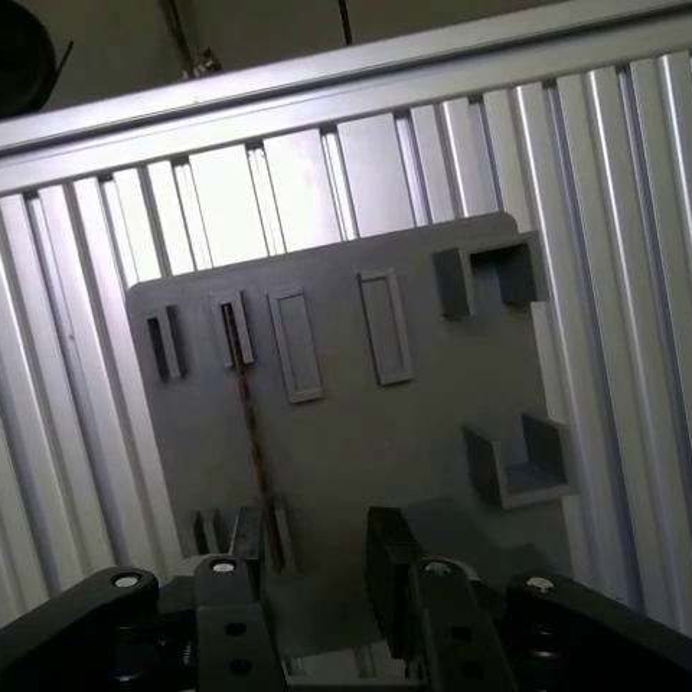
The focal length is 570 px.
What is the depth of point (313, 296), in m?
0.292
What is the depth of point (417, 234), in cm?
29.3
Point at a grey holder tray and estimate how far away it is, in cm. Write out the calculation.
Location: (389, 356)
Endpoints: (166, 480), (544, 405)
Size in pixels = sqrt((544 - 166)^2 + (480 - 405)^2) = 385 px
True size ≈ 20.4 cm
Depth = focal length * true size / size in pixels = 570 * 20.4 / 385 = 30.2 cm
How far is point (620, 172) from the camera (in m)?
0.300
